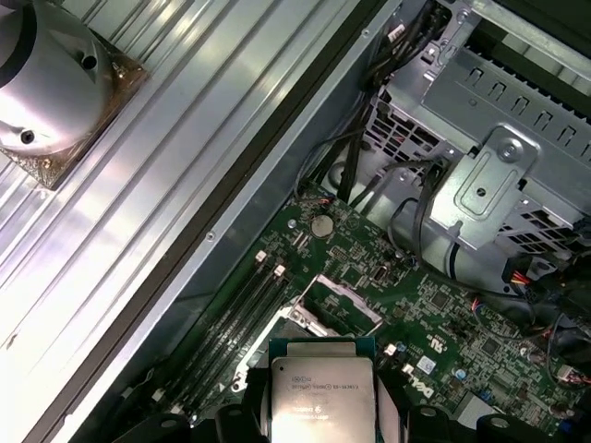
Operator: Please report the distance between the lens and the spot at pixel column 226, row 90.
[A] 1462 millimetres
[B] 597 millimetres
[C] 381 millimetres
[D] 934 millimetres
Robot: [C]
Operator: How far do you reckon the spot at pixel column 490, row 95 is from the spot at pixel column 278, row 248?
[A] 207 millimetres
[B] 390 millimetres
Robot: [A]
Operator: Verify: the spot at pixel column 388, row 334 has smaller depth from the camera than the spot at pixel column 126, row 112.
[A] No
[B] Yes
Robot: [B]
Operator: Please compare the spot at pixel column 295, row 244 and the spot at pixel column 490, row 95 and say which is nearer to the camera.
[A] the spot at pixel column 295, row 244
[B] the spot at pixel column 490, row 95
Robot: [B]
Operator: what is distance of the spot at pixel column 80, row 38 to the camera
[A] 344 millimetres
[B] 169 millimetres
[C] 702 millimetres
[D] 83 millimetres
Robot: [A]
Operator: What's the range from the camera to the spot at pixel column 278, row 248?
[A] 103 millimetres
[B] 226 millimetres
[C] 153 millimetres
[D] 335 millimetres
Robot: [D]
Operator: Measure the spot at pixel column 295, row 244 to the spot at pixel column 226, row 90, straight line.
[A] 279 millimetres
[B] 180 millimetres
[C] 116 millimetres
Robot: [B]
